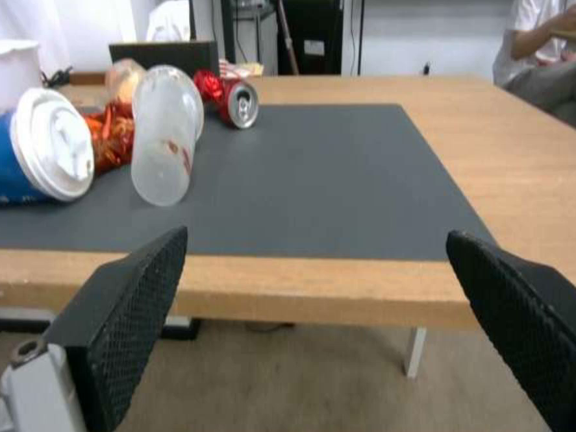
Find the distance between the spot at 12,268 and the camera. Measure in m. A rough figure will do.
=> 0.26
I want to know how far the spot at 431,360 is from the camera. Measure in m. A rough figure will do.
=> 1.09
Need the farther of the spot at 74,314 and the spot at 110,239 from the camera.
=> spot at 110,239
